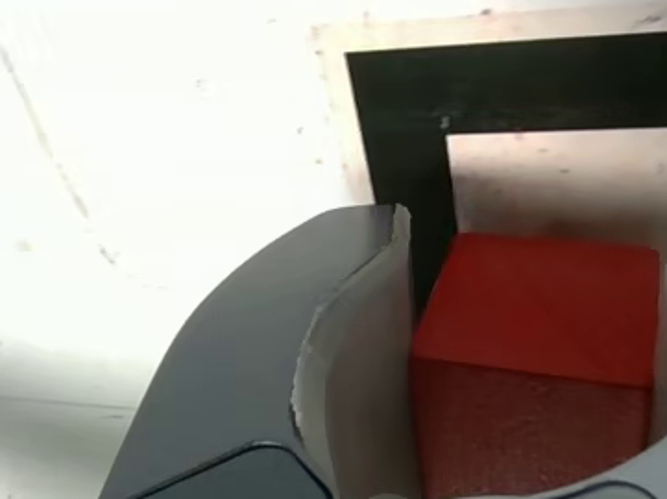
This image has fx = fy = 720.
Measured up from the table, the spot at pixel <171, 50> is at 0 cm.
